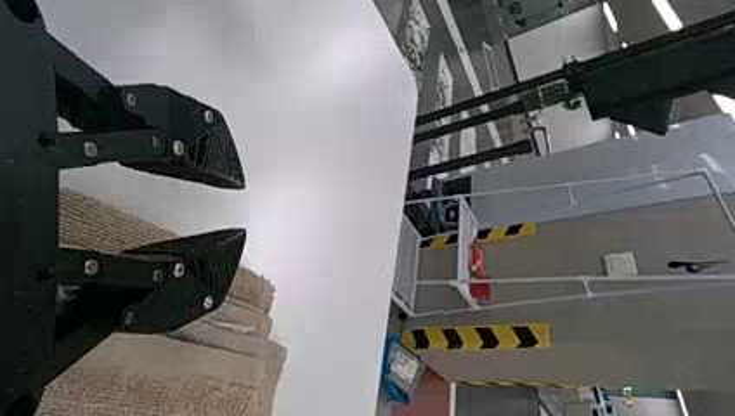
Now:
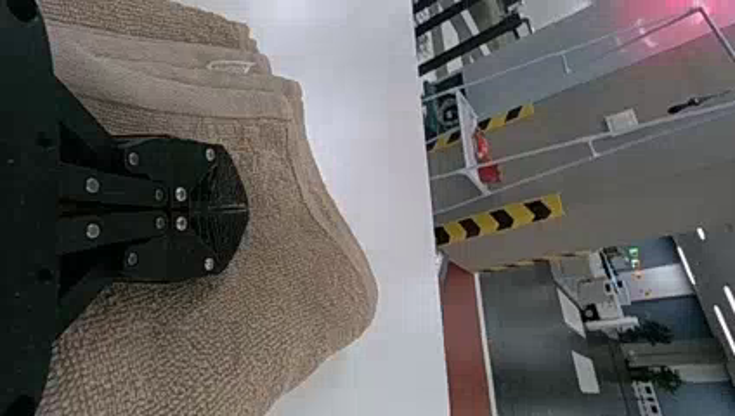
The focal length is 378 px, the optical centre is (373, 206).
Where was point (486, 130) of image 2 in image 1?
[485, 241]
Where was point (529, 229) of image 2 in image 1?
[513, 354]
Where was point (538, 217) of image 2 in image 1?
[523, 344]
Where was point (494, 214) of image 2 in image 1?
[480, 330]
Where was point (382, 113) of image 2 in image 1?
[335, 316]
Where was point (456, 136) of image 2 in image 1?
[455, 239]
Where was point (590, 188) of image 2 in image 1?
[581, 326]
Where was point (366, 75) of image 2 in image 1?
[327, 272]
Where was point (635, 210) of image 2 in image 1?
[626, 358]
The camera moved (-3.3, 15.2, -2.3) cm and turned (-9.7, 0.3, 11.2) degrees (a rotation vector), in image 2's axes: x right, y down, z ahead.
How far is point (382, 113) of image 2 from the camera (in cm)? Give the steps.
Same point in image 1: (335, 316)
Lens distortion: small
Without the rotation = (335, 316) rotated by (9.7, -0.3, -11.2) degrees = (350, 255)
Parallax in y = 255 - 113 = 142 px
Pixels from centre = 255 - 206 = 49 px
Depth = (focal length × move down - pixels from centre × move ahead) / parallax = (378 × 15.2 - 49 × (-2.3)) / 142 = (5745.6 - (-112.7)) / 142 = 5858.3 / 142 = 41.3 cm
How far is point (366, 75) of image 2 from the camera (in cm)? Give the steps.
Same point in image 1: (327, 272)
Lens distortion: small
Without the rotation = (327, 272) rotated by (9.7, -0.3, -11.2) degrees = (333, 215)
Parallax in y = 215 - 75 = 140 px
Pixels from centre = 215 - 206 = 9 px
Depth = (focal length × move down - pixels from centre × move ahead) / parallax = (378 × 15.2 - 9 × (-2.3)) / 140 = (5745.6 - (-20.7)) / 140 = 5766.3 / 140 = 41.2 cm
